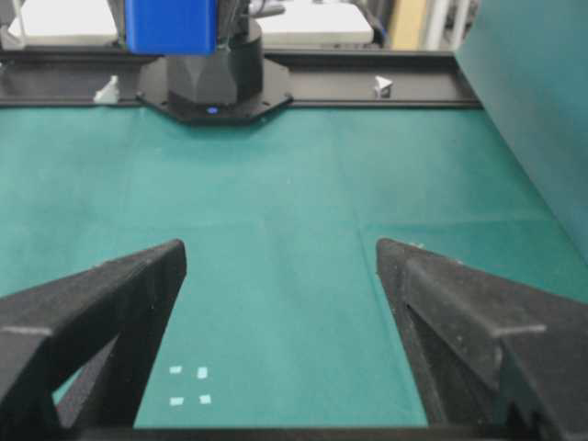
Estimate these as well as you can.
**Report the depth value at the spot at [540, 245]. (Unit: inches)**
About 23.3 inches.

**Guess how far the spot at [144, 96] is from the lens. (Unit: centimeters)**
About 72.1 centimeters.

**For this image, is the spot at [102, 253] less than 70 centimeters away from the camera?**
Yep.

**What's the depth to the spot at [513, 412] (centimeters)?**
About 8.5 centimeters.

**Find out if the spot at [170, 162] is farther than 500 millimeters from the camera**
Yep.

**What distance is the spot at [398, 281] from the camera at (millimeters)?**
About 139 millimeters.

